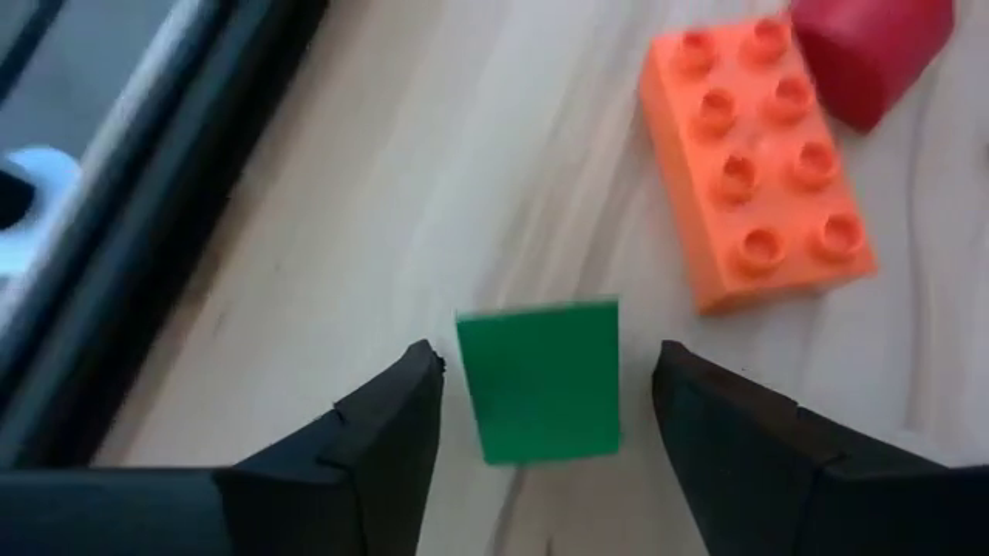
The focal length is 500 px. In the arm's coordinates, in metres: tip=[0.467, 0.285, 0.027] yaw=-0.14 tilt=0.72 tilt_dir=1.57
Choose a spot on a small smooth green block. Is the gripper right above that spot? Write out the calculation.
Small smooth green block: at (543, 380)
Going straight down, the gripper lands at: (545, 370)
Gap right in the image: about 0.000 m
Gap up in the image: about -0.005 m
Image right, in the arm's axes = (cos(yaw), sin(yaw)) = (cos(-0.14), sin(-0.14)) = (0.990, -0.140)
Image up, in the arm's axes = (-sin(yaw), cos(yaw)) = (0.140, 0.990)
Move = gap right * image right + gap up * image up = 0.000 * (0.990, -0.140) + (-0.005) * (0.140, 0.990) = (-0.001, -0.005) m
Target = tip + move = (0.467, 0.285) + (-0.001, -0.005) = (0.466, 0.280) m
Distance to move = sqrt((-0.001)^2 + (-0.005)^2) = 0.005 m
Lined up (within 0.02 m)? 0.005 < 0.02, so yes
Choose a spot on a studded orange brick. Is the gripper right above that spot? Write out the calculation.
Studded orange brick: at (759, 162)
Going straight down, the gripper lands at: (545, 370)
Gap right in the image: about 0.044 m
Gap up in the image: about 0.036 m
Image right, in the arm's axes = (cos(yaw), sin(yaw)) = (cos(-0.14), sin(-0.14)) = (0.990, -0.140)
Image up, in the arm's axes = (-sin(yaw), cos(yaw)) = (0.140, 0.990)
Move = gap right * image right + gap up * image up = 0.044 * (0.990, -0.140) + 0.036 * (0.140, 0.990) = (0.049, 0.029) m
Target = tip + move = (0.467, 0.285) + (0.049, 0.029) = (0.516, 0.314) m
Distance to move = sqrt(0.049^2 + 0.029^2) = 0.057 m
Lined up (within 0.02 m)? 0.057 >= 0.02, so no
